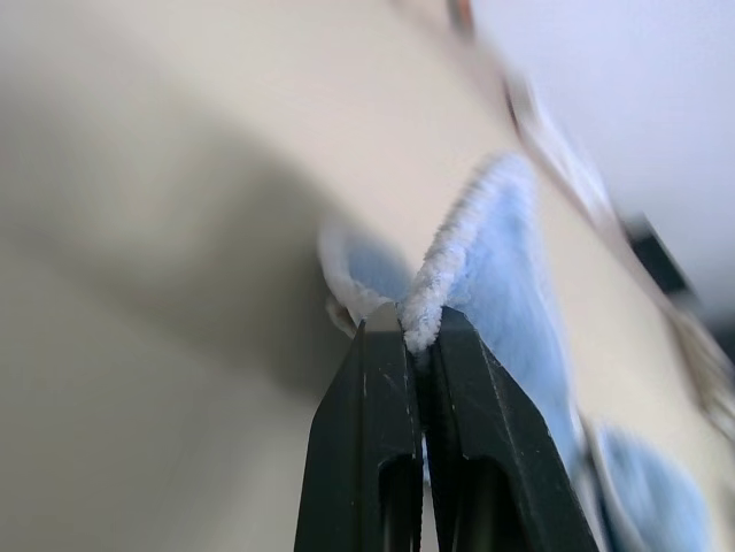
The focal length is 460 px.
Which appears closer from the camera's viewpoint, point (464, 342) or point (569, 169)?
point (464, 342)

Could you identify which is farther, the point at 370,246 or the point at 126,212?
the point at 370,246

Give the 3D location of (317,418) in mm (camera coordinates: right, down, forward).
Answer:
(-7, 20, 65)

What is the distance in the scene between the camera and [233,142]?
6.60 inches

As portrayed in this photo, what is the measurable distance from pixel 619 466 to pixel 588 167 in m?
0.464

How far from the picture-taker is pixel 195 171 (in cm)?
14.8

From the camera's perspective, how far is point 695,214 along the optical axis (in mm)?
836

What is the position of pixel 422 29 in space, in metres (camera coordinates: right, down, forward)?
(0.050, -0.233, 0.421)

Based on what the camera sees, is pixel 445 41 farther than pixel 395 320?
Yes

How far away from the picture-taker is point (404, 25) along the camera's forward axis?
1.265 feet

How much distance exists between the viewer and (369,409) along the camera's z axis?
0.064 m

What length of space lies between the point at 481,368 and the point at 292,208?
0.122 meters

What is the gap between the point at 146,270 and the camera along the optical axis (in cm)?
12.1

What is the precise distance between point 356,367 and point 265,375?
0.067 metres

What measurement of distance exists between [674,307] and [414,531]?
97.3cm

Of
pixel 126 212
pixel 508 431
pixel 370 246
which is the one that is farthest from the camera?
pixel 370 246

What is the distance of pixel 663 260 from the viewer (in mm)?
802

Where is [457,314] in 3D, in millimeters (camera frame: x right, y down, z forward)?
(16, 6, 81)

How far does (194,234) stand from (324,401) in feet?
0.294

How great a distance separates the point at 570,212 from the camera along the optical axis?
0.551 metres

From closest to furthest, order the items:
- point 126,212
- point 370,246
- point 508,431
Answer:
1. point 508,431
2. point 126,212
3. point 370,246

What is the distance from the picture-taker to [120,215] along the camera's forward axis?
122 millimetres

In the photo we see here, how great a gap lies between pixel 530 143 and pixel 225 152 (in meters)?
0.467
